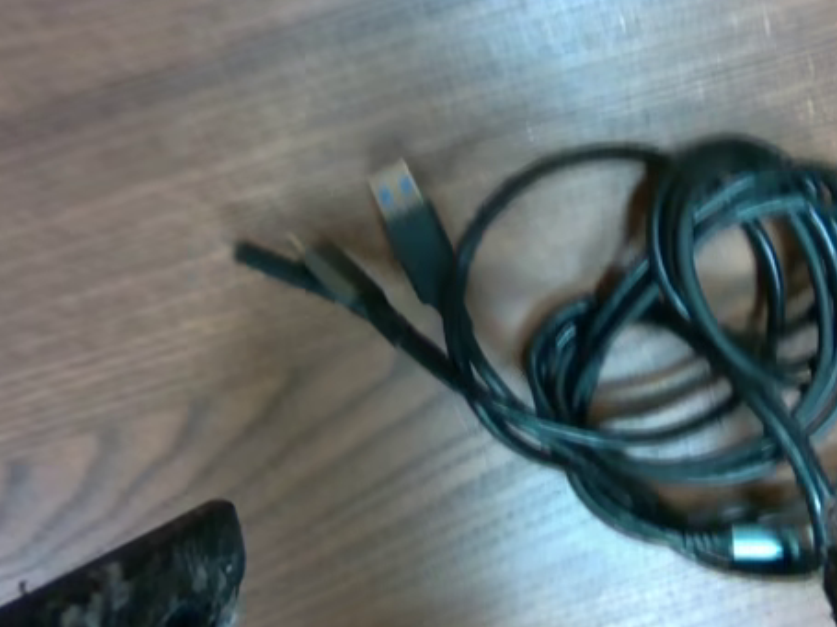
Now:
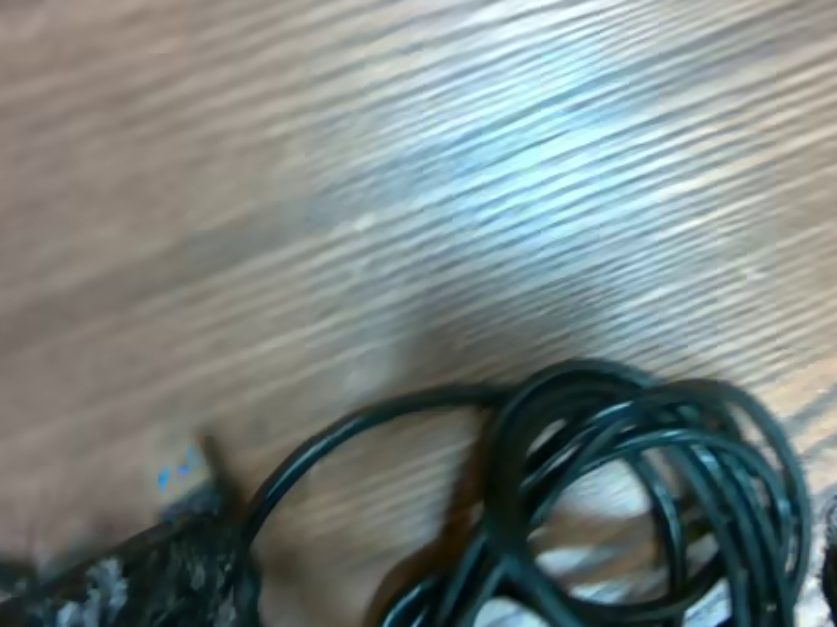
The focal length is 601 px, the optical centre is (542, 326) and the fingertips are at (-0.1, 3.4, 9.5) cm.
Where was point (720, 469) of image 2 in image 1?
[830, 237]
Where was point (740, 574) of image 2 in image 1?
[828, 320]
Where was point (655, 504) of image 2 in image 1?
[762, 266]
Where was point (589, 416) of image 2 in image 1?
[737, 180]
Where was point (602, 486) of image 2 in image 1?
[717, 247]
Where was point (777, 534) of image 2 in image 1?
out of view
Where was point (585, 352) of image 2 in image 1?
[730, 131]
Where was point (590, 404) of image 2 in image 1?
[740, 171]
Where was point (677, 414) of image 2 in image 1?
[805, 190]
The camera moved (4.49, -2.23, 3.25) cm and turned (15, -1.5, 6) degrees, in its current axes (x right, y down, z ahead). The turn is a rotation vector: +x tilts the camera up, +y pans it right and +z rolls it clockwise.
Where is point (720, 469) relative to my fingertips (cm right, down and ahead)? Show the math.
Same point in image 1: (830, 237)
Lens distortion: small
Without the rotation = (830, 237) rotated by (-15, 1.5, -6) degrees = (844, 364)
Disparity in x = 844 - 720 = 124 px
Pixels from centre = 844 - 542 = 302 px
Depth = (focal length * move right - pixels from centre * move ahead) / disparity = (601 * 4.49 - 302 * 3.25) / 124 = (2698.49 - 981.5) / 124 = 1716.99 / 124 = 13.8 cm
Right of the camera = (x - centre x) * depth / focal length = (720 - 542) * 13.8 / 601 = 4.1 cm
Down from the camera = (y - centre y) * depth / focal length = (469 - 326) * 13.8 / 601 = 3.3 cm
Offset = (right, down, depth) - fingertips = (4.1, 3.3, 13.8) - (-0.1, 3.4, 9.5) = (4.2, -0.1, 4.3) cm
Is that point where the fingertips would close? no
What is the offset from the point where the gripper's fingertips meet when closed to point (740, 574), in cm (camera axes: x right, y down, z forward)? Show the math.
Same point in image 1: (828, 320)
Lens distortion: small
Without the rotation = (828, 320) rotated by (-15, 1.5, -6) degrees = (861, 449)
Disparity in y = 449 - 574 = -125 px
Pixels from centre = 449 - 326 = 123 px
Depth = (focal length * move down - pixels from centre * move ahead) / disparity = (601 * (-2.23) - 123 * 3.25) / (-125) = (-1340.23 - 399.75) / (-125) = -1739.98 / (-125) = 13.9 cm
Right of the camera = (x - centre x) * depth / focal length = (740 - 542) * 13.9 / 601 = 4.6 cm
Down from the camera = (y - centre y) * depth / focal length = (574 - 326) * 13.9 / 601 = 5.7 cm
Offset = (right, down, depth) - fingertips = (4.6, 5.7, 13.9) - (-0.1, 3.4, 9.5) = (4.7, 2.3, 4.4) cm
Is that point where the fingertips would close? no
